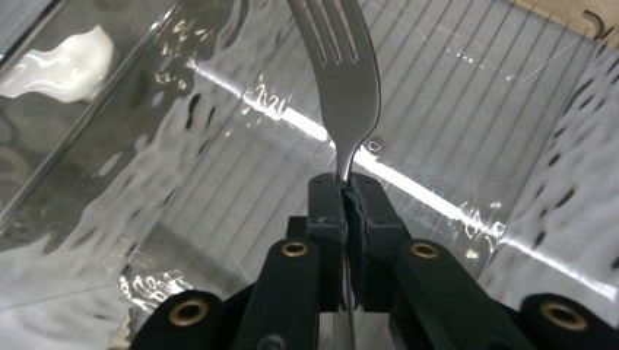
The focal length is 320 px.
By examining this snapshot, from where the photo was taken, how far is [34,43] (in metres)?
0.098

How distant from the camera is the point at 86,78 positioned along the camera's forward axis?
0.376 feet

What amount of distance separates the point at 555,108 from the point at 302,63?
13.5cm

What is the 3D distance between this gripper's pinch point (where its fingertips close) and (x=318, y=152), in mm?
54

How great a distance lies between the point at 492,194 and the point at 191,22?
0.161 m

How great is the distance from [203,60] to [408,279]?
12.5 cm

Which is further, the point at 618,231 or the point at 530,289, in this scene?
the point at 530,289

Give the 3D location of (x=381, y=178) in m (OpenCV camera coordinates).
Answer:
(0.037, 0.001, 0.161)

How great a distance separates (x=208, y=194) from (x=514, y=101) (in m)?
0.167

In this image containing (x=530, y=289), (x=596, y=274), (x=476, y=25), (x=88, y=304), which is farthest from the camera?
(x=476, y=25)

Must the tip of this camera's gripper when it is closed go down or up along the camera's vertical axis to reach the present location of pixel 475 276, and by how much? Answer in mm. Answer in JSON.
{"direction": "down", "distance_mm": 40}

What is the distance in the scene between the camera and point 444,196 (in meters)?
0.158

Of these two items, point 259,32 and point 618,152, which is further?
point 259,32

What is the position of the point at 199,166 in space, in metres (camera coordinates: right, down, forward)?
(-0.056, -0.005, 0.163)

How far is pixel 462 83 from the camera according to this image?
17.0 centimetres

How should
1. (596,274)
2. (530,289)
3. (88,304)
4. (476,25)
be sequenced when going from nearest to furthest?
(596,274) < (530,289) < (88,304) < (476,25)

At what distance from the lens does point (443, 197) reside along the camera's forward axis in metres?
0.158

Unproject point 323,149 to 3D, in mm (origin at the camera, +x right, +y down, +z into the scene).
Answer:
(8, -14, 162)

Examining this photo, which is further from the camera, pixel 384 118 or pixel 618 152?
pixel 384 118

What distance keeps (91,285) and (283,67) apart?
5.79 inches

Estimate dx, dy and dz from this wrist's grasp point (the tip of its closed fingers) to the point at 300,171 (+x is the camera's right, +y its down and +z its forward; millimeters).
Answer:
(-13, -11, 48)

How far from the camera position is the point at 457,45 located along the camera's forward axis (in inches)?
6.85

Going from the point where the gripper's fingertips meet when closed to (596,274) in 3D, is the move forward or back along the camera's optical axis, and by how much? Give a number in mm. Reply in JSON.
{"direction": "back", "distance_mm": 20}

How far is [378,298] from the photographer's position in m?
0.078

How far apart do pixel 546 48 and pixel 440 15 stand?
0.197 ft

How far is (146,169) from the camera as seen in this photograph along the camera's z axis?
13.6cm

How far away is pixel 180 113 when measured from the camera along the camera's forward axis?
140 mm
